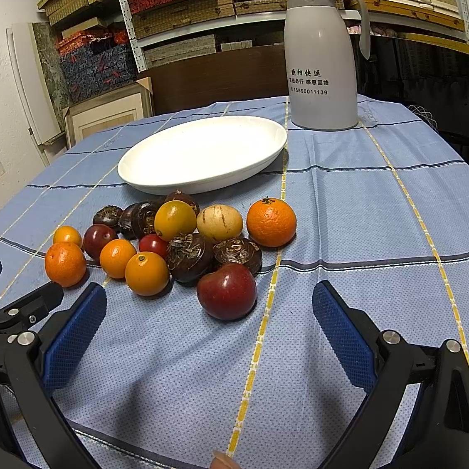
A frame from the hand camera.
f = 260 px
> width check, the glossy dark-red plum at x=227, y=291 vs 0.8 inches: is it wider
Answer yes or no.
yes
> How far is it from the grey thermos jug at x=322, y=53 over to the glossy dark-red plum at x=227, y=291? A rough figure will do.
16 inches
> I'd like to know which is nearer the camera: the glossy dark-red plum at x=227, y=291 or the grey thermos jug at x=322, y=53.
the glossy dark-red plum
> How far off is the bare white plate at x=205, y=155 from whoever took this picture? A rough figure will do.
16 inches
